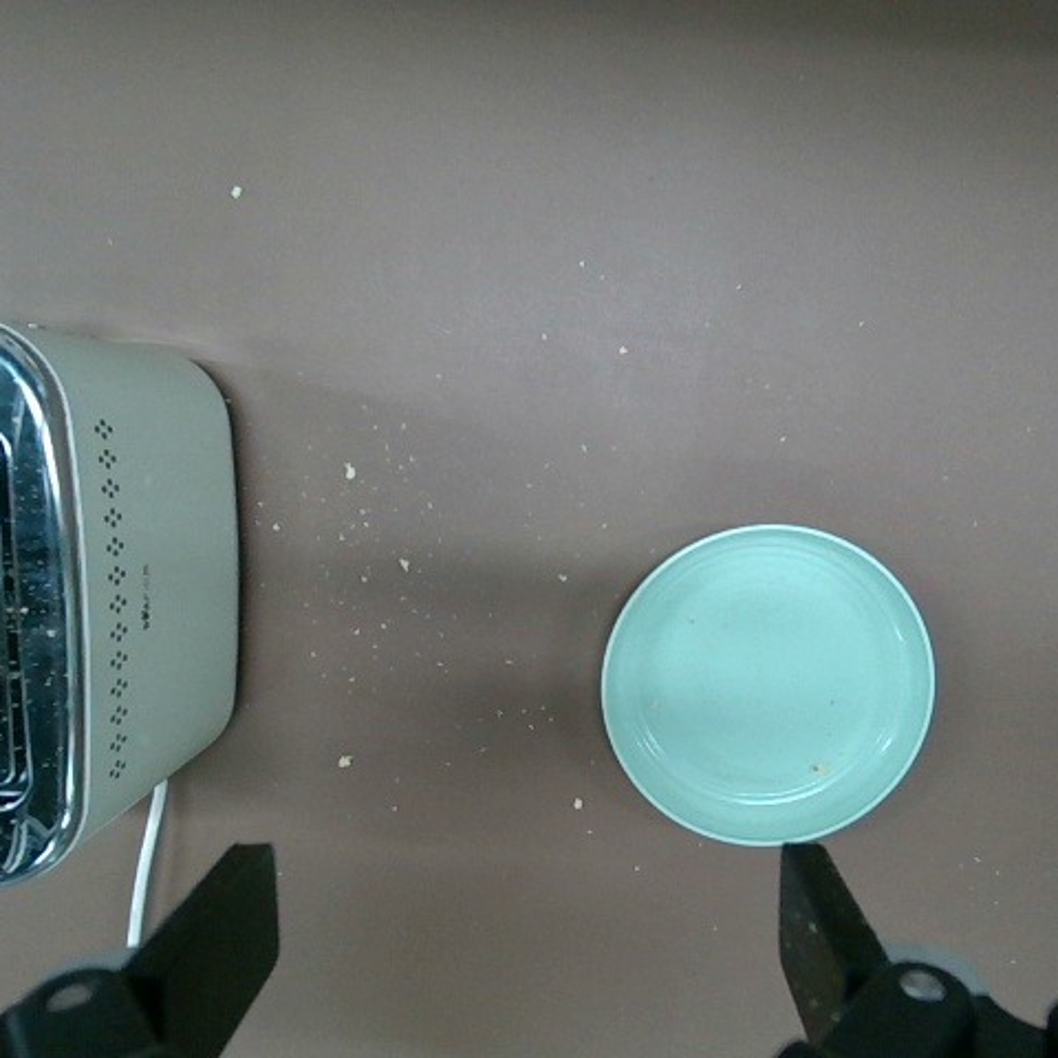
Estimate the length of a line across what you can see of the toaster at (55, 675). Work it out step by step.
True size ~ 23.3 cm
Endpoints: (55, 333), (55, 862)
Size in the image = 862 - 333 = 529 px
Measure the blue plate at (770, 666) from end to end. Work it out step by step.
True size ~ 19.7 cm
Endpoints: (602, 684), (933, 684)
Size in the image = 933 - 602 = 331 px
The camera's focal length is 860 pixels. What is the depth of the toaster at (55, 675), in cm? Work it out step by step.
Distance from the camera = focal length * true size / size in the image = 860 * 23.3 / 529 = 37.9 cm
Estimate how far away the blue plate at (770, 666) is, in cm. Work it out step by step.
Distance from the camera = focal length * true size / size in the image = 860 * 19.7 / 331 = 51.2 cm
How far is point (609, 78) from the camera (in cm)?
48.6
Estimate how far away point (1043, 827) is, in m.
0.538
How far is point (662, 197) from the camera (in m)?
0.494
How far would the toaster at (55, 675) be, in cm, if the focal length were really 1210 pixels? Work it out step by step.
Distance from the camera = focal length * true size / size in the image = 1210 * 23.3 / 529 = 53.3 cm
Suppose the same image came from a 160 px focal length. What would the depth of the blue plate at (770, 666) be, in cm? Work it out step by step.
Distance from the camera = focal length * true size / size in the image = 160 * 19.7 / 331 = 9.5 cm
